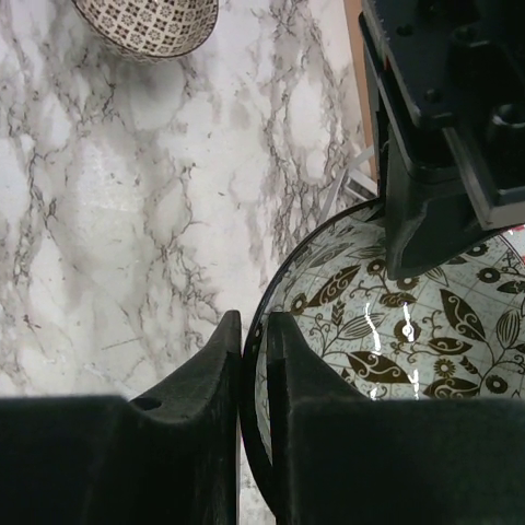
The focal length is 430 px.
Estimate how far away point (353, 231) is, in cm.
15.3
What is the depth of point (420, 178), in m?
0.09
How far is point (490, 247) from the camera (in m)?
0.16
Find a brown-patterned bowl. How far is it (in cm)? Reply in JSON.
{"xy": [141, 30], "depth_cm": 36.6}
